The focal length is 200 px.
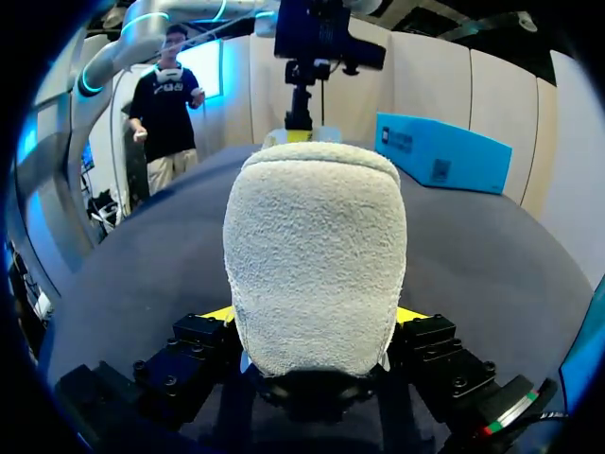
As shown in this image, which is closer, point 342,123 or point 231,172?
point 231,172

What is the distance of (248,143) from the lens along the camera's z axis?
5.785 ft

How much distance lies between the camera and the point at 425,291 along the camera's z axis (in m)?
0.151

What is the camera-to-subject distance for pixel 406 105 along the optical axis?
1.442 metres

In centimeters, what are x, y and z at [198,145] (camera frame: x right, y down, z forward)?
(-118.2, -88.7, 162.7)

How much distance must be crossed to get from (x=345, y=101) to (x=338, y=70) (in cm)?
28.9

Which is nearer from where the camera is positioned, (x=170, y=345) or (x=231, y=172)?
(x=170, y=345)

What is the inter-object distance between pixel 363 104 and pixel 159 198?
5.476ft

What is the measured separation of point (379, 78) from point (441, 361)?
1.966 metres

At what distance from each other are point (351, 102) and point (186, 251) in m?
1.691

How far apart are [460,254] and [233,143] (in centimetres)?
206.9

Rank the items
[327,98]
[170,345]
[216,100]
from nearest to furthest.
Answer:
[170,345] < [327,98] < [216,100]

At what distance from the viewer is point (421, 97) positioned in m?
1.338

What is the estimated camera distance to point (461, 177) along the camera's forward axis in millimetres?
347

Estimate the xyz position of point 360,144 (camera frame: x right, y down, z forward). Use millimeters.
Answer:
(189, -372, 764)

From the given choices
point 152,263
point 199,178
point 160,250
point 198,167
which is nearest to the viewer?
point 152,263

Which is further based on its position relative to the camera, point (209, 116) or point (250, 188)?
point (209, 116)

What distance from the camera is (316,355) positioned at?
55mm

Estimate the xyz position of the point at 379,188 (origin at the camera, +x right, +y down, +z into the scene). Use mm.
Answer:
(18, -13, 54)

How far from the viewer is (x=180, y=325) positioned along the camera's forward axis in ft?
0.197

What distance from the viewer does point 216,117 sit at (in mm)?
1533

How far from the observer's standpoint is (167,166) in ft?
2.986

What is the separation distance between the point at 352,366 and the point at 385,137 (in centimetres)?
62.6
